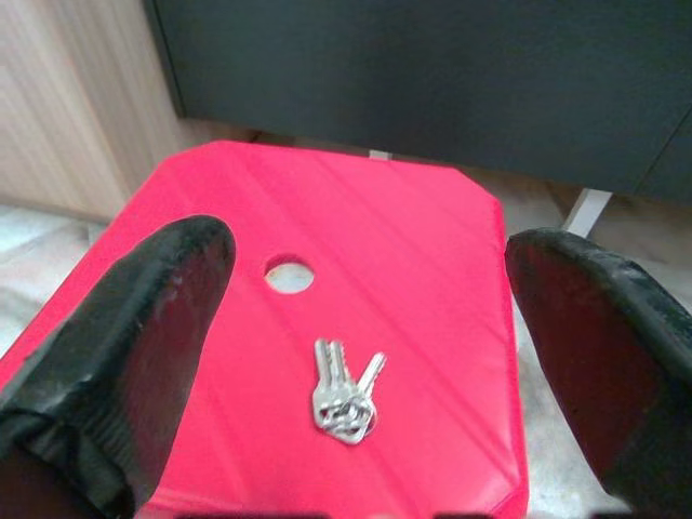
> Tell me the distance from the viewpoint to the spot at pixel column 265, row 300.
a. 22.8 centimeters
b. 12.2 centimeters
a
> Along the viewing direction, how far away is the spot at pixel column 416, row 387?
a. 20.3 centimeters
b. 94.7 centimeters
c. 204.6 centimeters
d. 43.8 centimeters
a
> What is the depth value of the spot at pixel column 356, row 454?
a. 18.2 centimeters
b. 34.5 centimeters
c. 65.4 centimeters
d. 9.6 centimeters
a
